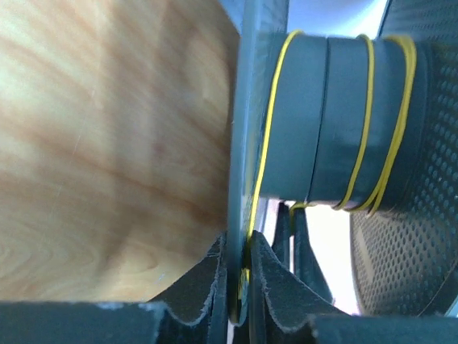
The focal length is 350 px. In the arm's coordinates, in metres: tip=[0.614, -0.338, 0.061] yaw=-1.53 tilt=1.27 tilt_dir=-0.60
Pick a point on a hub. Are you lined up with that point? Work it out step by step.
Hub: at (322, 106)
Spot straight below the gripper: (239, 237)
Error right in the picture ≈ 0.028 m
Error up in the picture ≈ 0.060 m
Picture right, in the arm's axes = (cos(yaw), sin(yaw)) = (cos(-1.53), sin(-1.53)) = (0.041, -0.999)
Picture up, in the arm's axes = (-sin(yaw), cos(yaw)) = (0.999, 0.041)
Move = error right · picture right + error up · picture up = 0.028 · (0.041, -0.999) + 0.060 · (0.999, 0.041) = (0.061, -0.026) m
Goal = tip + move = (0.614, -0.338) + (0.061, -0.026) = (0.675, -0.364) m
Length of the move = √(0.061² + (-0.026)²) = 0.066 m
Lined up (within 0.02 m)? 0.066 ≥ 0.02, so no
